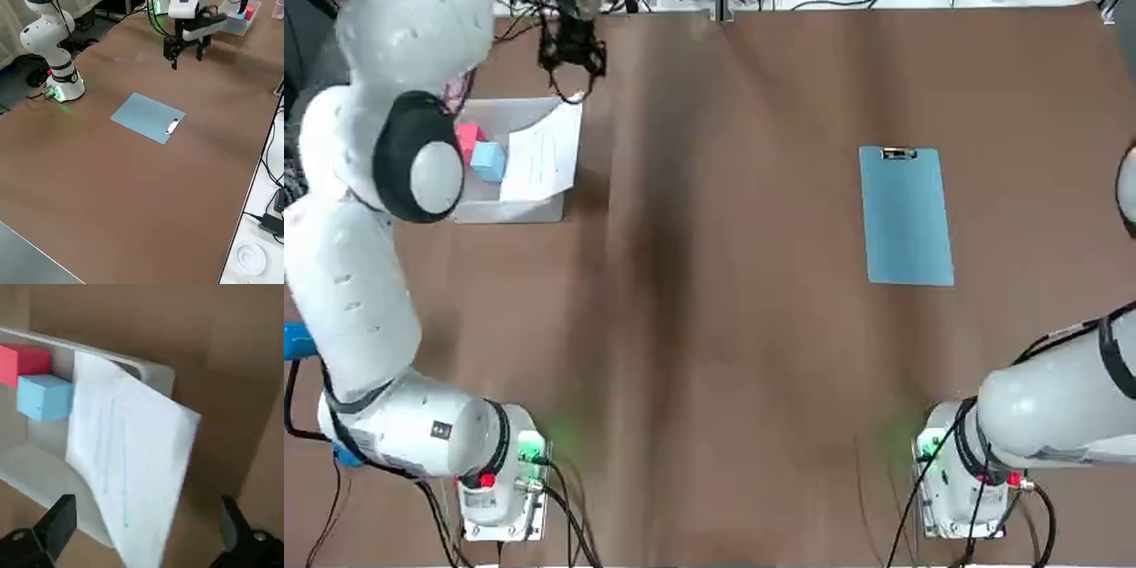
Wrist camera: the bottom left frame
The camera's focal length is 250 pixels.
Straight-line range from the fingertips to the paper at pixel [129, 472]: twelve centimetres.
